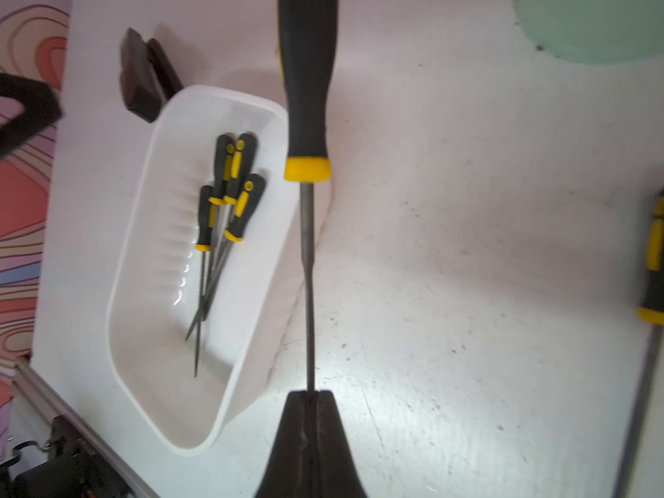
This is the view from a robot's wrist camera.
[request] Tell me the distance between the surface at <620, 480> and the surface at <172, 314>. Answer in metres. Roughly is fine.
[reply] 0.36 metres.
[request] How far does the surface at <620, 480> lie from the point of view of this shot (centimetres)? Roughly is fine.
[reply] 15 centimetres.
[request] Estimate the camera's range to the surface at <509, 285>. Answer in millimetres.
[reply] 175 millimetres.
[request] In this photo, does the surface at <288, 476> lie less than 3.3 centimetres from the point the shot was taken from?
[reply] No.
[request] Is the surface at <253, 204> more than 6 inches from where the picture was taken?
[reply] Yes.
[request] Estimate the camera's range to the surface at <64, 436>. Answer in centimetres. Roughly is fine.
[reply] 38 centimetres.
